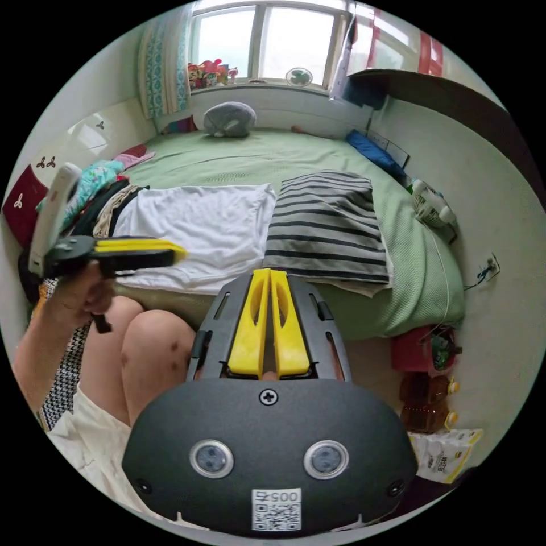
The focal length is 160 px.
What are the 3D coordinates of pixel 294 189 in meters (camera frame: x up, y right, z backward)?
(0.243, 0.058, -0.407)

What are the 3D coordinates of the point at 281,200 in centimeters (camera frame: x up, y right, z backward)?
(19.9, 1.8, -39.3)

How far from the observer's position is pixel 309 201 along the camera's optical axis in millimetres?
355

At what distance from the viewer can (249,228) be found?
1.257ft

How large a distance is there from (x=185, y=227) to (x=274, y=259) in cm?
28.5

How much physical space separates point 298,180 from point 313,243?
0.266 metres

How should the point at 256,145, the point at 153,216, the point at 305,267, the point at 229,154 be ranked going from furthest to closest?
the point at 256,145 > the point at 229,154 > the point at 153,216 > the point at 305,267

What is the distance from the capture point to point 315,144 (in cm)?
91.0

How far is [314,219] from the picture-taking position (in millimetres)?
331

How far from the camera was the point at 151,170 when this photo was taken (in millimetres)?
622

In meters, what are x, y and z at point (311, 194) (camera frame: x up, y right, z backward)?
(0.205, 0.095, -0.366)

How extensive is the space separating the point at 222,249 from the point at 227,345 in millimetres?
334

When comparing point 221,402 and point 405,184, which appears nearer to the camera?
point 221,402

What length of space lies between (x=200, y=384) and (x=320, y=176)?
1.753 ft

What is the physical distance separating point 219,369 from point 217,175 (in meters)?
0.693

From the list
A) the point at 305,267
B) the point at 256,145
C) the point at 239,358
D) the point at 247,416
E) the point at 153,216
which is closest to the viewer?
the point at 247,416

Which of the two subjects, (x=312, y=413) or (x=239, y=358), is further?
(x=239, y=358)

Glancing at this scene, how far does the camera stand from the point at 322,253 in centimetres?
31.4

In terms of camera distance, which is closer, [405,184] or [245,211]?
[245,211]

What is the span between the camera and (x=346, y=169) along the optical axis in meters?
0.679

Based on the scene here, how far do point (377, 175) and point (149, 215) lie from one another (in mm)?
1132

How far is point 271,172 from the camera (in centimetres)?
57.8

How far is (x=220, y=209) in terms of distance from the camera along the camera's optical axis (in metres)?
0.439
